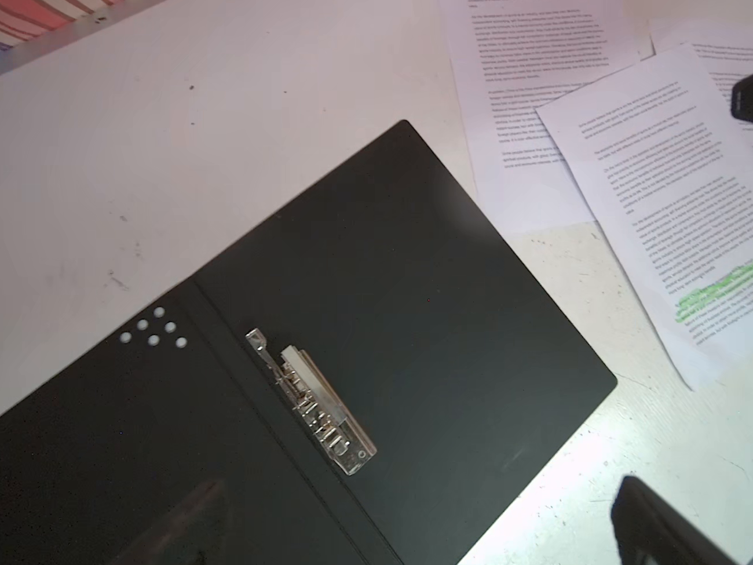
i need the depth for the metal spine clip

Estimated at 31.4cm.

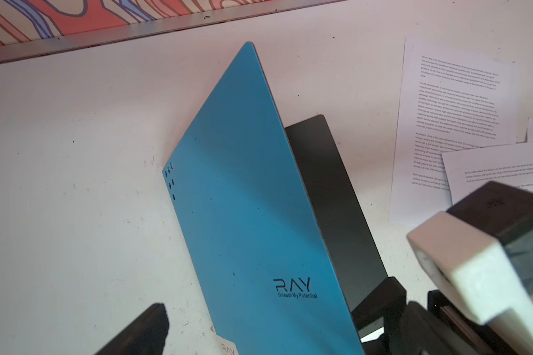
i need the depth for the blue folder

Estimated at 17.4cm.

